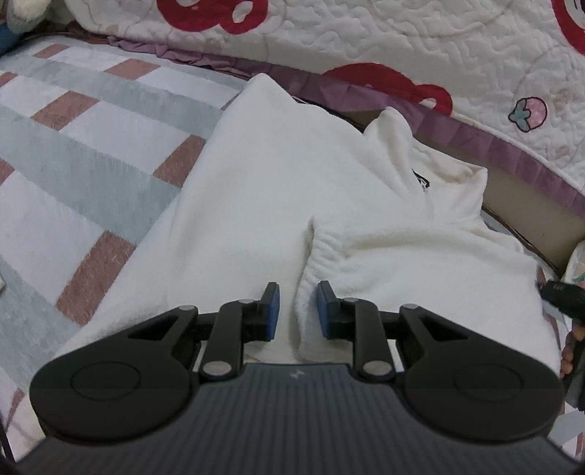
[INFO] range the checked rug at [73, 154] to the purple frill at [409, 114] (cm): 41
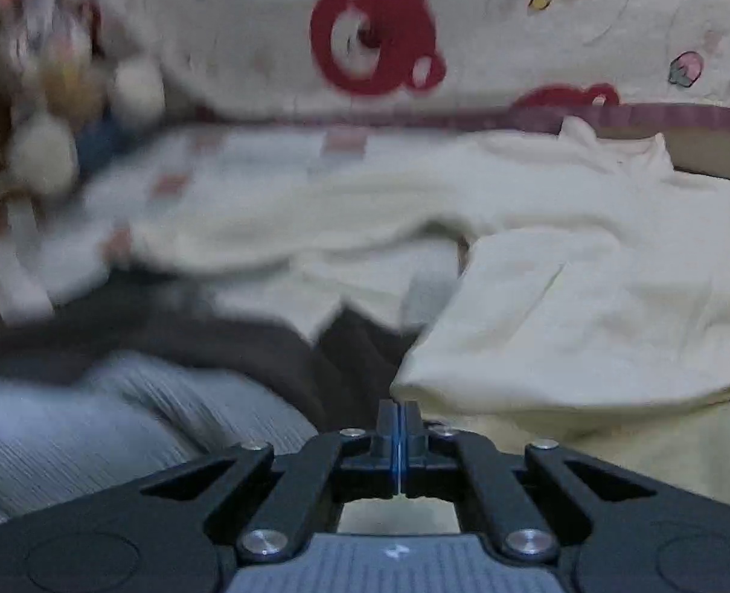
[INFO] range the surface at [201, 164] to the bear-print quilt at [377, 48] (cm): 33
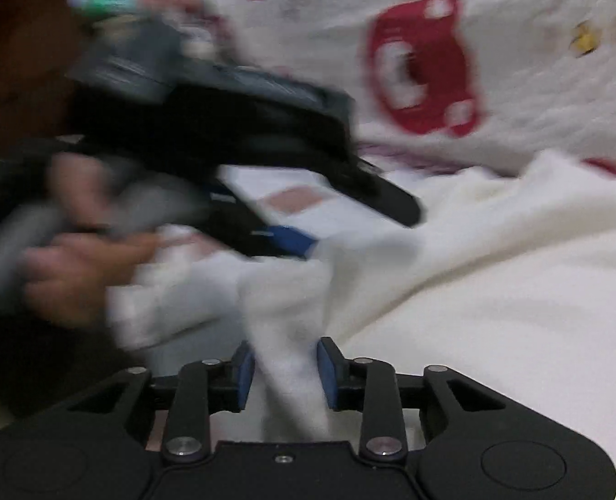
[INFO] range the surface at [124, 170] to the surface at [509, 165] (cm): 44
